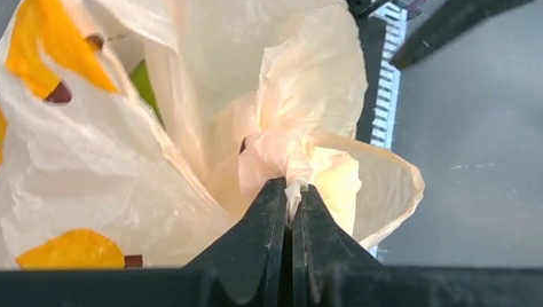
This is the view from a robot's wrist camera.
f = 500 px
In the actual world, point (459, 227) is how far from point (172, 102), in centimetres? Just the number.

39.6

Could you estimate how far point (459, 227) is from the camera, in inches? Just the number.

19.2

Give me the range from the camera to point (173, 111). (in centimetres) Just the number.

17.2

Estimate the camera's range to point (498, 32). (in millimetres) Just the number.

569

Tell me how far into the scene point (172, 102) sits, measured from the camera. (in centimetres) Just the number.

17.3

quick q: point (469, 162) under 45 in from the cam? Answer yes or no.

yes

